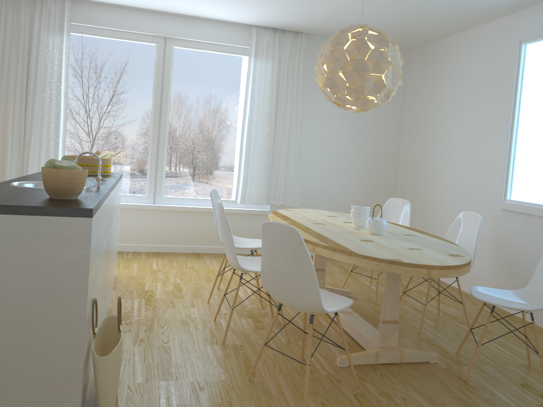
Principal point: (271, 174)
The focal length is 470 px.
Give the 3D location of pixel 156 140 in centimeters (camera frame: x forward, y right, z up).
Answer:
(539, -132, 38)

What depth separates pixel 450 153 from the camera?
201 inches

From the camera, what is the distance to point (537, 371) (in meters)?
2.96

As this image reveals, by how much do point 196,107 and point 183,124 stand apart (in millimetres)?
254

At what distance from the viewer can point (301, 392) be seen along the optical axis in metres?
2.47

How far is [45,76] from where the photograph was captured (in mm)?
4921

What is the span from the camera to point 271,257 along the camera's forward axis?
2407mm

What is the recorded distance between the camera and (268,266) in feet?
8.07

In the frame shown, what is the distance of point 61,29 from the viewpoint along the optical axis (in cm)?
498

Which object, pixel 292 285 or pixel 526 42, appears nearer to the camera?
pixel 292 285

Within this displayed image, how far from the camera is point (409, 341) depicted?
3.29m

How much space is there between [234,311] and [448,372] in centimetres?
158

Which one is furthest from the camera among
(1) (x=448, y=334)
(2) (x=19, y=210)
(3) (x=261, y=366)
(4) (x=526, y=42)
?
(4) (x=526, y=42)

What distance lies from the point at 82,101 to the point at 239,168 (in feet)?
6.22

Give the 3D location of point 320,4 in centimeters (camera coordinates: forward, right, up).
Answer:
(452, 47, 163)

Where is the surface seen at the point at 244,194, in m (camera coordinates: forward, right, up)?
(5.55, -0.32, -0.24)

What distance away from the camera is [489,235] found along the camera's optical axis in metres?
4.45

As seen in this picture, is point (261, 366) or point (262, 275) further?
point (261, 366)

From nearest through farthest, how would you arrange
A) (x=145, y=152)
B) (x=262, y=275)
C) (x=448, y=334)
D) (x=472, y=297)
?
(x=262, y=275) → (x=448, y=334) → (x=472, y=297) → (x=145, y=152)

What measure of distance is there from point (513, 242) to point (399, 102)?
2507mm

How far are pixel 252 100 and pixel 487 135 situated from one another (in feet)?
8.45

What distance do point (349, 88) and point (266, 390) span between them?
77.7 inches

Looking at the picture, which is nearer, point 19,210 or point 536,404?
point 19,210
